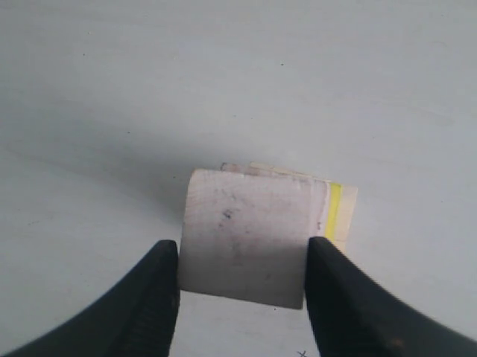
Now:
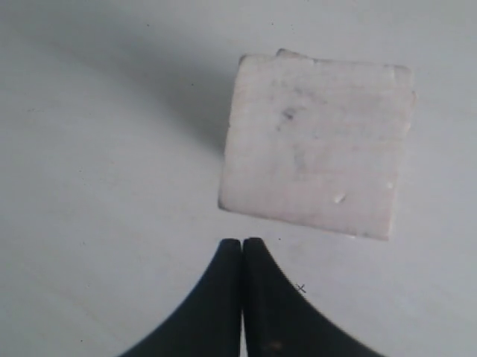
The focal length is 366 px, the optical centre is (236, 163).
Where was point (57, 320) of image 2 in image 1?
out of view
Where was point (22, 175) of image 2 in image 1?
[28, 286]
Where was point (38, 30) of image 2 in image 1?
[33, 151]
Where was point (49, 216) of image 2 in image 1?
[56, 321]
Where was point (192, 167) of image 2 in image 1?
hidden
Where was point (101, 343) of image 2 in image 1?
out of view
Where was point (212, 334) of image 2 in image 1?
on the gripper
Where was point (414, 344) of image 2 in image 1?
out of view
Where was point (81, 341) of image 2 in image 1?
out of view
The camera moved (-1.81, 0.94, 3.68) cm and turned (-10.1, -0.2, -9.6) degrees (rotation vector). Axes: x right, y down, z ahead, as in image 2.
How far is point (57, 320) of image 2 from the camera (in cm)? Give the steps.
Match in image 1: out of view, so can't triangulate
Depth by eye ≈ 36.3 cm
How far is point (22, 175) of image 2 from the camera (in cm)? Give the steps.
Match in image 1: (28, 286)
Lens distortion: small
Without the rotation = (28, 286) rotated by (10.1, 0.2, 9.6) degrees = (25, 183)
Shift in y = 183 − 175 = 8 px, too small to triangulate
Depth by eye ≈ 38.5 cm
